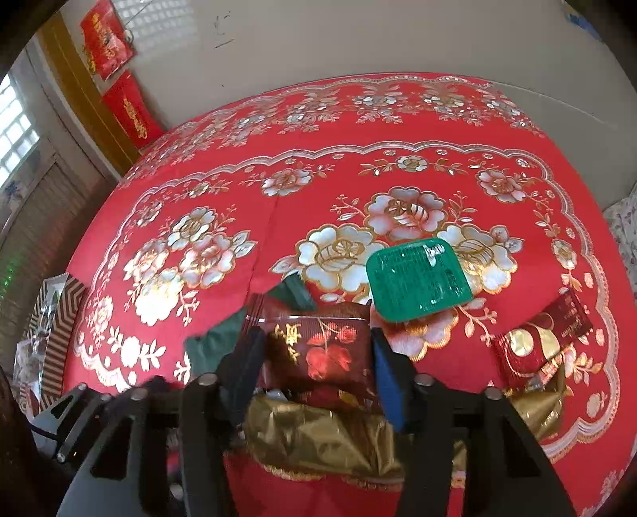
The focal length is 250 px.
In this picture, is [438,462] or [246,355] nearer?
[438,462]

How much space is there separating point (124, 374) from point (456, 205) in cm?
30.6

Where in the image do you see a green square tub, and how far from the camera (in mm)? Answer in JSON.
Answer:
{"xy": [418, 278], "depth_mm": 120}

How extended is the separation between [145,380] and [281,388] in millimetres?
131

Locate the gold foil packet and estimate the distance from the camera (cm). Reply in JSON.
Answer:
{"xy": [319, 438], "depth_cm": 8.6}

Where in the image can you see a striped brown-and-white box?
(60, 318)

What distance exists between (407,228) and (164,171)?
0.39 m

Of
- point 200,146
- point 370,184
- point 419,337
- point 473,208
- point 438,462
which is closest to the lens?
point 438,462

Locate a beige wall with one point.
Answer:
(319, 40)

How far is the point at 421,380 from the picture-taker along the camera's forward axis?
2.84 inches

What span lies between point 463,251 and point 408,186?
0.07m

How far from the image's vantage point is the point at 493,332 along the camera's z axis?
0.354 ft

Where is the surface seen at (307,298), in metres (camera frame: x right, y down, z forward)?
(-0.004, 0.017, 0.141)

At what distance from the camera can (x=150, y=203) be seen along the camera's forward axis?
28.6cm

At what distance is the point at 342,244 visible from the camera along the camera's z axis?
165mm

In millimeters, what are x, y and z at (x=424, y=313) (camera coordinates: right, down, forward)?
(54, 22, 111)

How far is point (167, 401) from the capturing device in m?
0.06

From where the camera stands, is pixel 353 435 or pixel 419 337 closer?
pixel 353 435

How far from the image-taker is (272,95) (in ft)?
1.31

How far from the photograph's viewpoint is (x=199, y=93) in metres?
0.43

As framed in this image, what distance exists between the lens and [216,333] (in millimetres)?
140

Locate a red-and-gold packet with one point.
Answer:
[542, 342]
